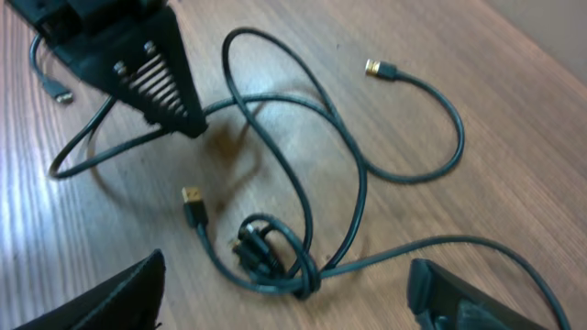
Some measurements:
> What is the distance between the camera and the surface at (457, 87) in centimeters? Number only.
31.0
> Could you check which is nearer to the camera, the surface at (276, 74) or the surface at (170, 104)?
surface at (170, 104)
> how far away is the surface at (445, 175) from the camera in this shot
[centimeters] Number only.
26.7
> Is the camera more than 13 centimeters away from the surface at (348, 82)? Answer yes or no.
Yes.
> Given the surface at (563, 104) and the surface at (502, 240), return the one farther from the camera.
surface at (563, 104)
> For the log: distance between the surface at (170, 104) and the surface at (276, 74) in centimeters? Number only.
14.5
> I want to know how far the surface at (563, 104) is from the surface at (348, 82). [centimeters] Number only.
22.2
